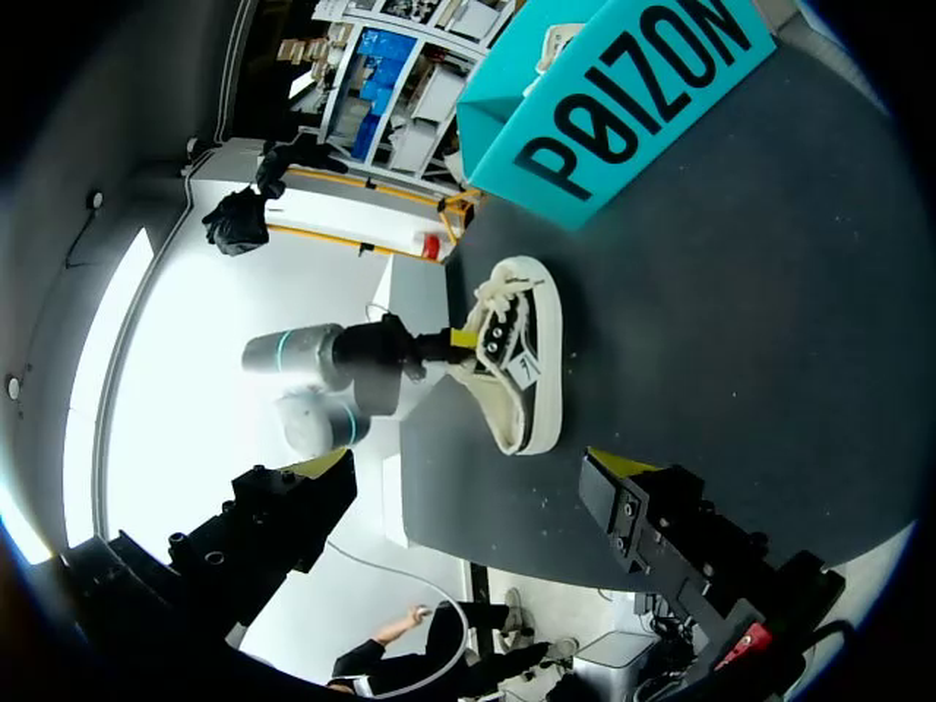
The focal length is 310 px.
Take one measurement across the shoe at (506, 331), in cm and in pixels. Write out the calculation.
True span ≈ 24.0 cm
Edges: (506, 259), (506, 454)
Span in the image = 454 - 259 = 195 px
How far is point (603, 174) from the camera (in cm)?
27.3
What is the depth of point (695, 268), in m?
0.210
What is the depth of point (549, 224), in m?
0.411
